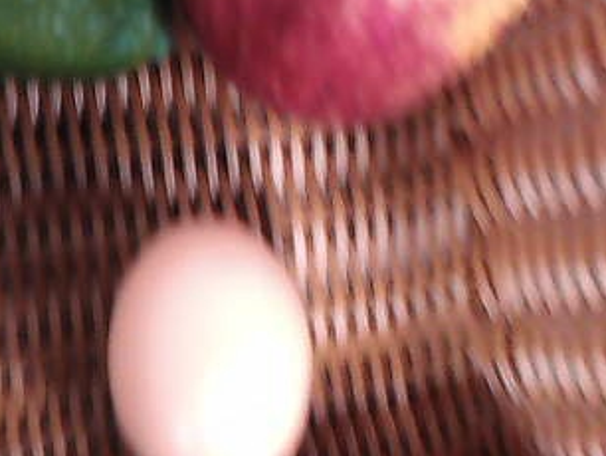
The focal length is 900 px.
The z-distance from the camera to point (84, 453) is 0.210 metres.
The Euclidean distance from point (561, 264) to point (519, 409) measures 0.039 metres.
Between point (84, 453) and point (92, 163), the distance is 0.070 metres.
From the viewpoint of this photo, point (88, 145) is 0.216 metres away.
Point (561, 264) lies at roughly 0.208 metres from the camera.
From the lens, point (74, 163) is about 0.213 metres away.
